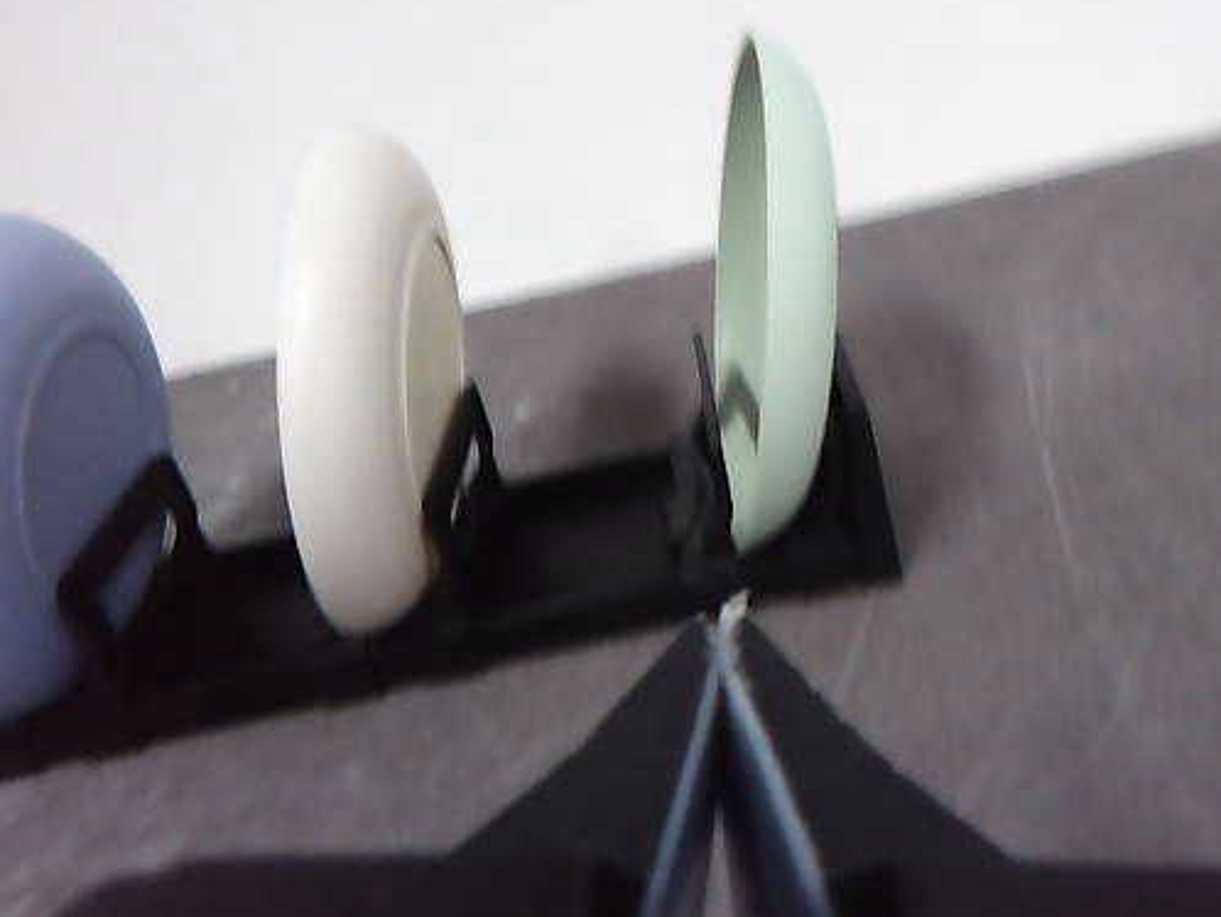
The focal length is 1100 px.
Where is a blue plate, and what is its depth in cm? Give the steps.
Position in the image: (20, 462)
Edge pixels: (46, 226), (46, 702)
Span in pixels = 702 − 226 = 476 px
Physical span ≈ 18.1 cm
Distance = focal length × physical span ÷ span in pixels = 1100 × 18.1 ÷ 476 = 41.8 cm
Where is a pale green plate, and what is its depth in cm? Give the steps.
Position in the image: (773, 288)
Edge pixels: (774, 42), (774, 533)
Span in pixels = 533 − 42 = 491 px
Physical span ≈ 16.5 cm
Distance = focal length × physical span ÷ span in pixels = 1100 × 16.5 ÷ 491 = 37.0 cm
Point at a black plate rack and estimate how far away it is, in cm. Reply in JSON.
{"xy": [535, 560], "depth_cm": 48.9}
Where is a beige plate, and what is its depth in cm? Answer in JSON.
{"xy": [366, 410], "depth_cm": 35.3}
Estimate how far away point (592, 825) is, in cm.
8.3
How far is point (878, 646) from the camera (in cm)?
39.7
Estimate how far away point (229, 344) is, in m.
0.816
